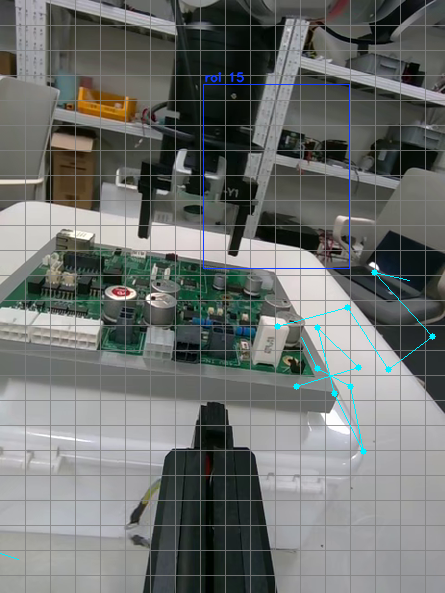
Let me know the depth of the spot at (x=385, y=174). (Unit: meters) 2.67
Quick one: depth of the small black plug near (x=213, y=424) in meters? 0.12
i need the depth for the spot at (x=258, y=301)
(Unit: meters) 0.27
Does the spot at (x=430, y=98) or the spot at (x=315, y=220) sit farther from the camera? spot at (x=315, y=220)
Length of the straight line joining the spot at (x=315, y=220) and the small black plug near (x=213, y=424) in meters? 3.12
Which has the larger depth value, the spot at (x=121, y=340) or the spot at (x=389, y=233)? spot at (x=389, y=233)
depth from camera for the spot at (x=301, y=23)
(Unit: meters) 2.11
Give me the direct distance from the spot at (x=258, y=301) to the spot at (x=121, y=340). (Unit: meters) 0.11
